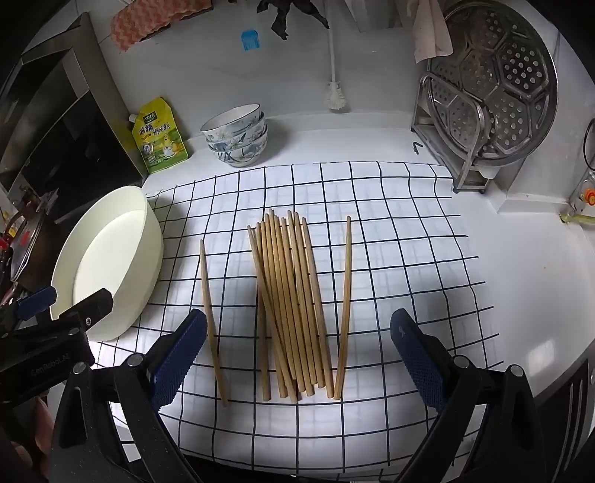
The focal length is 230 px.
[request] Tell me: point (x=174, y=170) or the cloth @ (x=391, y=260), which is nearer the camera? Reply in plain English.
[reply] The closer one is the cloth @ (x=391, y=260).
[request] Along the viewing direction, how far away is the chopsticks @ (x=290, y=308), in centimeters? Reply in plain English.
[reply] I'd estimate 26.2 centimeters.
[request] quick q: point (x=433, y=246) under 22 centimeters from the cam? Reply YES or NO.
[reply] NO
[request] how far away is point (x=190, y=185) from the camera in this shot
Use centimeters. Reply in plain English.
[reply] Depth: 38.9 centimeters.
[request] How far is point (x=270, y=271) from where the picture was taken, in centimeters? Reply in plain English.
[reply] About 28.9 centimeters.
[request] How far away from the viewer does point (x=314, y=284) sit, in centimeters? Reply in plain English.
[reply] Around 27.4 centimeters.
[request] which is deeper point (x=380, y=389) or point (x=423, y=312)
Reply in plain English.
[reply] My answer is point (x=423, y=312).
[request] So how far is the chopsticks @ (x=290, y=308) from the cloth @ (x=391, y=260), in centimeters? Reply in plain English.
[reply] It comes to 14.1 centimeters.
